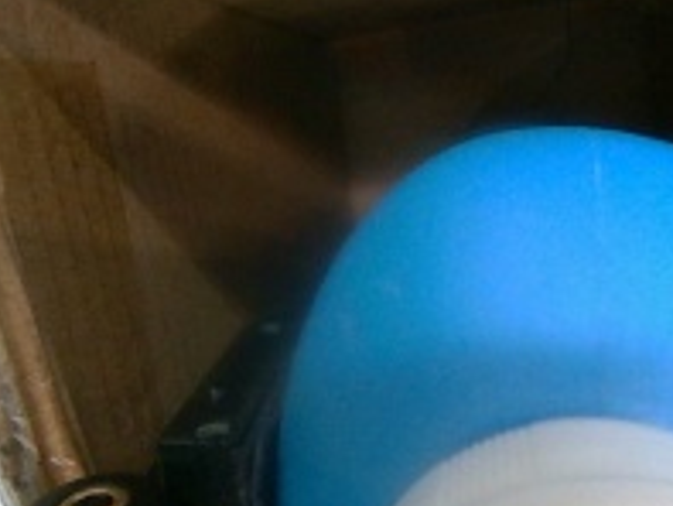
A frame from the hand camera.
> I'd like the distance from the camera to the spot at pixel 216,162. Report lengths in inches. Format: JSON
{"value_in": 4.2}
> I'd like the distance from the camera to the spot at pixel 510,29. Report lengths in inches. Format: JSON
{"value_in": 8.1}
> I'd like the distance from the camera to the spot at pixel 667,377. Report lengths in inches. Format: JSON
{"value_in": 2.4}
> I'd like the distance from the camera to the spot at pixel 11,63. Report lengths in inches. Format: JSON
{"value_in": 3.1}
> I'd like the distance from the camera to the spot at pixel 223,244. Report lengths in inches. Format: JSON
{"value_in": 4.2}
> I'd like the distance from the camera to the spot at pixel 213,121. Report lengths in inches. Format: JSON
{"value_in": 4.2}
